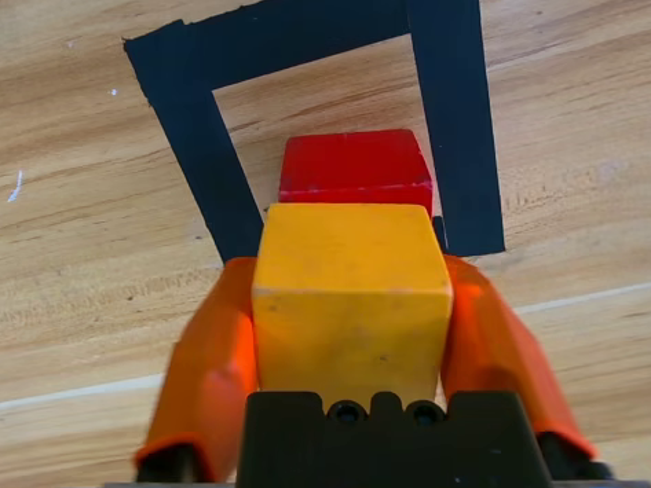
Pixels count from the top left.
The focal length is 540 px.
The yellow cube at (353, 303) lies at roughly 109 millimeters from the camera.
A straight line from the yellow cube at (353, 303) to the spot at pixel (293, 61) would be 86 millimeters long.
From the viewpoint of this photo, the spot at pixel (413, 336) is 113 millimeters away.
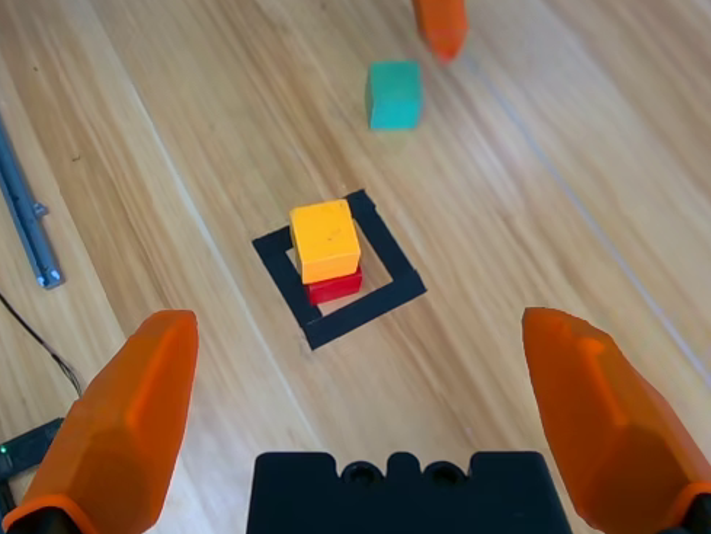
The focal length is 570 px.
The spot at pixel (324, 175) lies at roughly 483 millimeters from the camera.
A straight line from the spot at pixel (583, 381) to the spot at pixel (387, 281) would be 338 millimeters long.
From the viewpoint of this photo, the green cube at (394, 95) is 468 millimeters away.
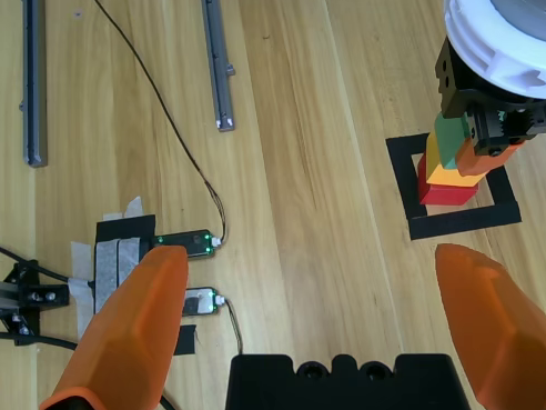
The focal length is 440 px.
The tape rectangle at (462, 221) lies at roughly 385 millimeters from the camera.
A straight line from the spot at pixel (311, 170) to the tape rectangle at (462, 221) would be 146 millimeters long.
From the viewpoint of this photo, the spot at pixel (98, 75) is 470 millimeters away.
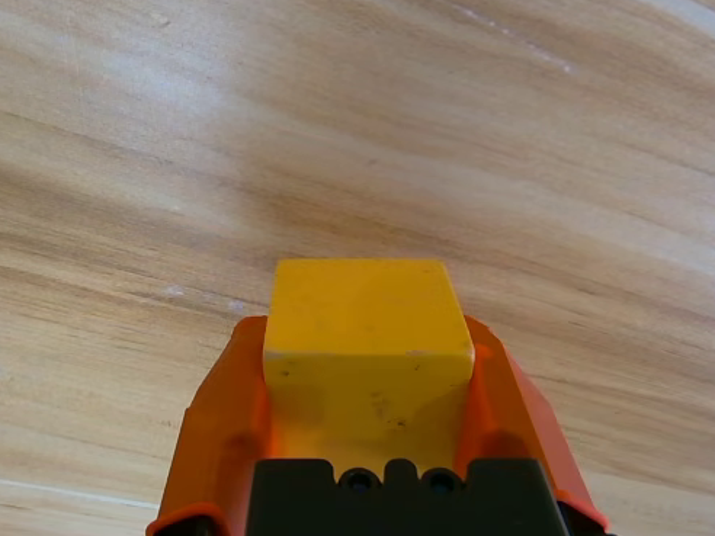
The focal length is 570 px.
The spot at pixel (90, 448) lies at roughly 197 millimeters from the camera.
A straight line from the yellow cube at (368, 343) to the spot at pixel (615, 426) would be 154 millimeters long.
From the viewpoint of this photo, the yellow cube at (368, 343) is 112 millimeters away.
